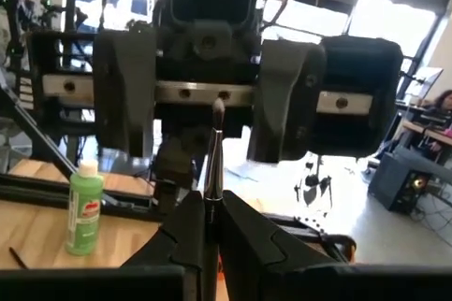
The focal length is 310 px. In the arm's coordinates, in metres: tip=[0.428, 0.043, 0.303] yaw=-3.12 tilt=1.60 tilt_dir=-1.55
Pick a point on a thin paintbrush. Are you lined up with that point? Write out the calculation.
Thin paintbrush: pixel (213, 152)
Where the gripper would land, going straight down: (216, 205)
Error right in the image ≈ -0.006 m
Error up in the image ≈ -0.003 m
Image right, in the arm's axes = (cos(yaw), sin(yaw)) = (cos(-3.12), sin(-3.12)) = (-1.000, -0.022)
Image up, in the arm's axes = (-sin(yaw), cos(yaw)) = (0.022, -1.000)
Move = error right * image right + error up * image up = -0.006 * (-1.000, -0.022) + (-0.003) * (0.022, -1.000) = (0.006, 0.003) m
Target = tip + move = (0.428, 0.043) + (0.006, 0.003) = (0.434, 0.046) m
Length of the move = sqrt(0.006^2 + 0.003^2) = 0.007 m
Lined up (within 0.02 m)? 0.007 < 0.02, so yes
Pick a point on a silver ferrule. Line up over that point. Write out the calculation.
Silver ferrule: pixel (211, 196)
Where the gripper would land, going straight down: (216, 205)
Error right in the image ≈ -0.004 m
Error up in the image ≈ -0.008 m (as if seen from straight overhead; perspective puts the point's pixel above the landing spot)
Image right, in the arm's axes = (cos(yaw), sin(yaw)) = (cos(-3.12), sin(-3.12)) = (-1.000, -0.022)
Image up, in the arm's axes = (-sin(yaw), cos(yaw)) = (0.022, -1.000)
Move = error right * image right + error up * image up = -0.004 * (-1.000, -0.022) + (-0.008) * (0.022, -1.000) = (0.004, 0.008) m
Target = tip + move = (0.428, 0.043) + (0.004, 0.008) = (0.432, 0.051) m
Length of the move = sqrt(0.004^2 + 0.008^2) = 0.009 m
Lined up already (within 0.02 m)? 0.009 < 0.02, so yes
